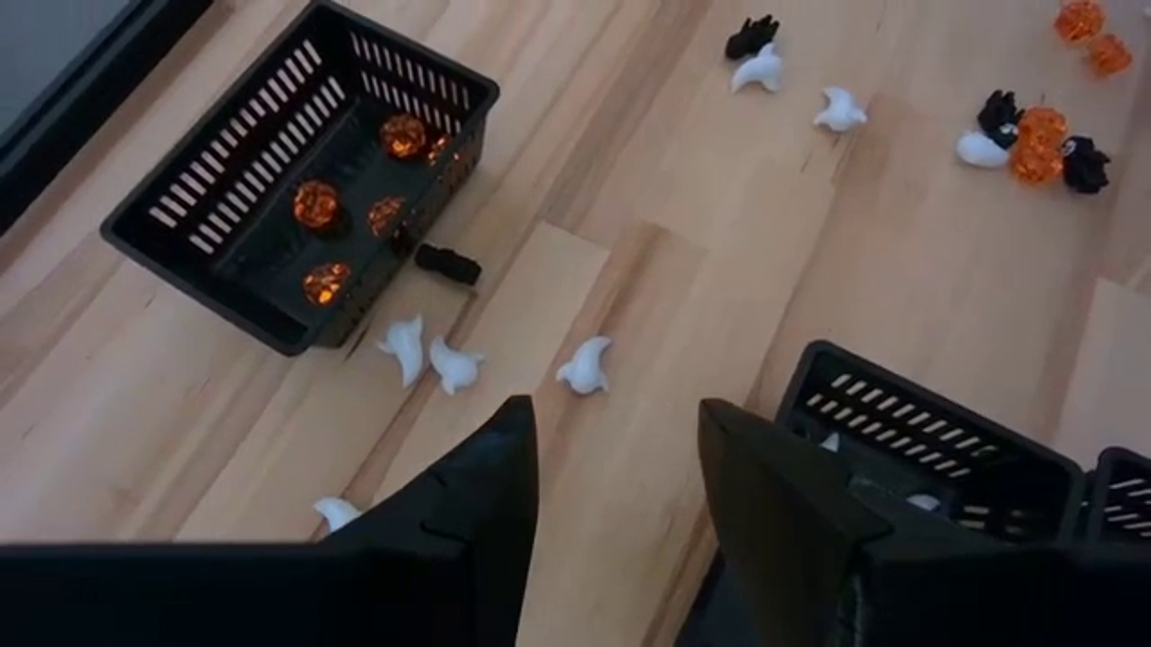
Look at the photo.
Query: To make the centring error on the orange rounded decoration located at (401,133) worse, should the camera be rotated right or left?
Result: right
Query: If you counted objects on each side of the photo's vertical midline, which side's count, right or left, would include the orange rounded decoration?
Result: left
Query: Trimming the image upward from its lower edge, which of the white ghost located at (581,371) or the orange rounded decoration is the first to be trimmed off?
Result: the white ghost
